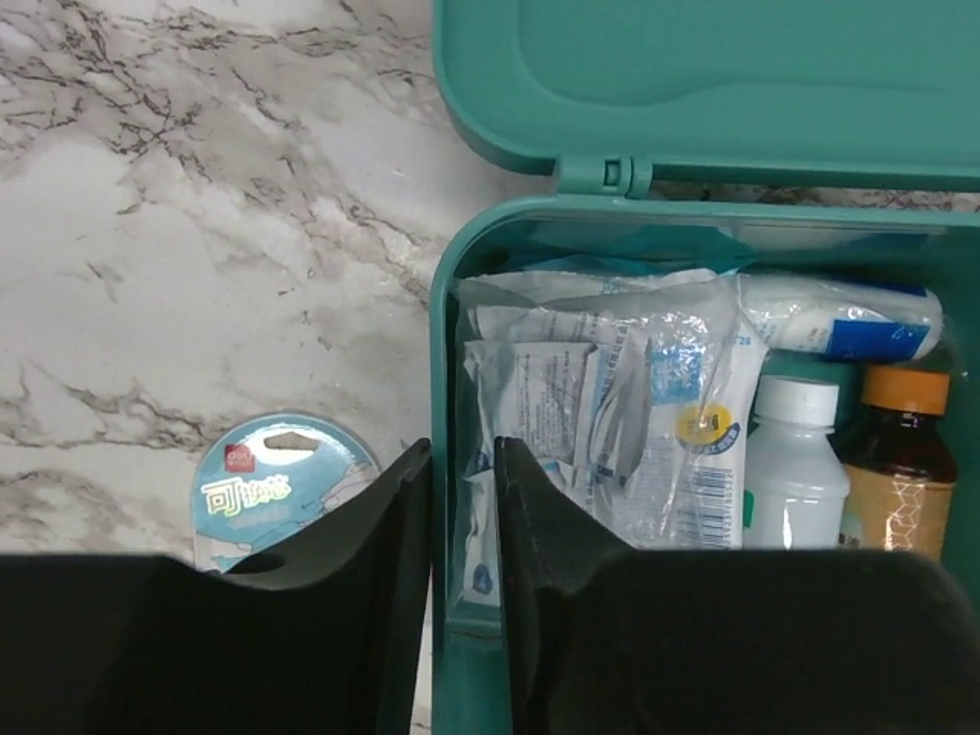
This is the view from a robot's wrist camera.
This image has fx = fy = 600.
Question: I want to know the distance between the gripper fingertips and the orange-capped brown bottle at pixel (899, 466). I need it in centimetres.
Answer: 18.2

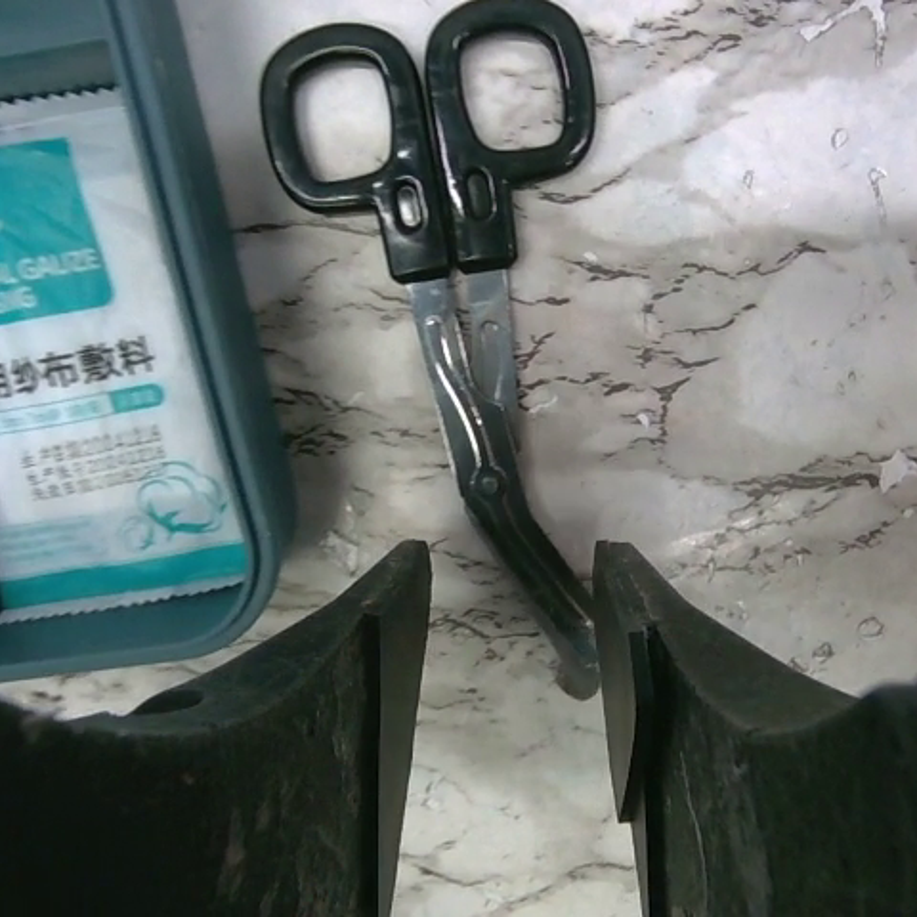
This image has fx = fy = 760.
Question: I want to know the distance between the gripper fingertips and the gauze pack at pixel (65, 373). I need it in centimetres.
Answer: 9.7

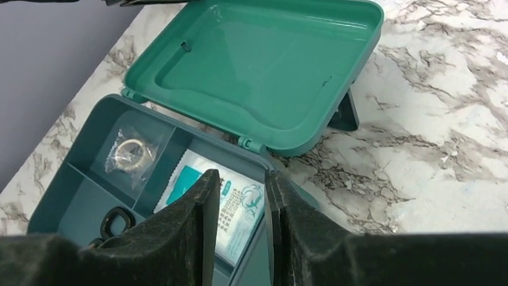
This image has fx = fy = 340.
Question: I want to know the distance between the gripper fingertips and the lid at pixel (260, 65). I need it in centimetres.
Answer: 17.8

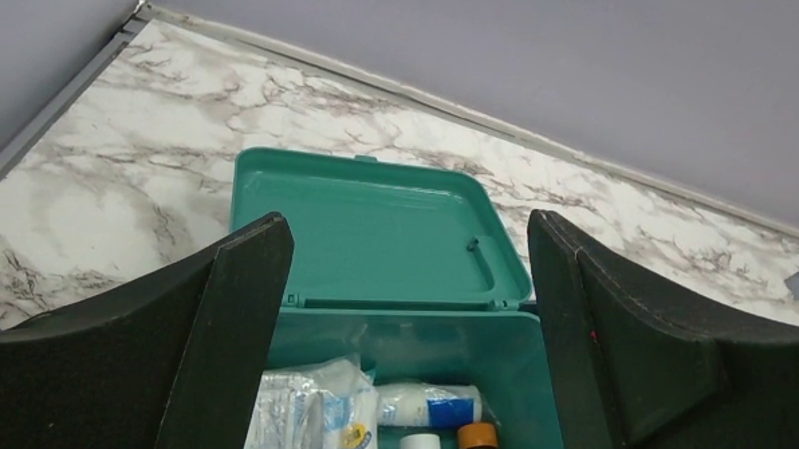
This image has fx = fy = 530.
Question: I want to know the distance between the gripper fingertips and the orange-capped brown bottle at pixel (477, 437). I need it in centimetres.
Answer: 29.8

